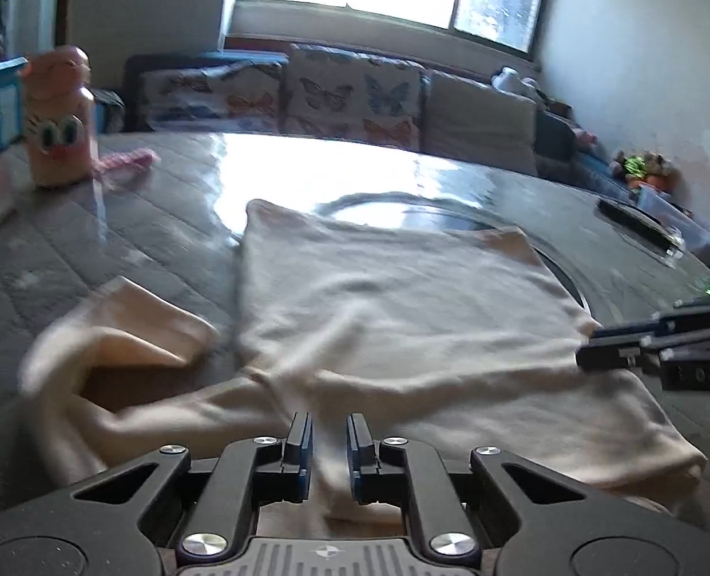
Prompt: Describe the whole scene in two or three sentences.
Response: A pale beige garment is spread on a shiny grey table, with a dark gripper in the foreground and part of another dark gripper at the right edge. A pink bottle with a cartoon face stands on the left side of the table. Behind the table is a dark sofa with light cushions, some printed with butterflies, below a bright window.

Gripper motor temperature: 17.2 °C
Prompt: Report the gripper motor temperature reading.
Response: 17.2 °C

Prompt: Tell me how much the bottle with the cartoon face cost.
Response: Can't tell from the photo.

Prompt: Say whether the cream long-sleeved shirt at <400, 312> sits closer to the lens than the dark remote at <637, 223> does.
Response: yes

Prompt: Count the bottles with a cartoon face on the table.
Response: One.

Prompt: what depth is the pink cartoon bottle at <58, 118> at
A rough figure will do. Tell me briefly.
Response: Estimated at 34 cm.

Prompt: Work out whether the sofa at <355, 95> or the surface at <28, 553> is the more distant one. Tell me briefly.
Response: That's the sofa at <355, 95>.

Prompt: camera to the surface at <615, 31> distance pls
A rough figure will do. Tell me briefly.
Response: I'd estimate 183 cm.

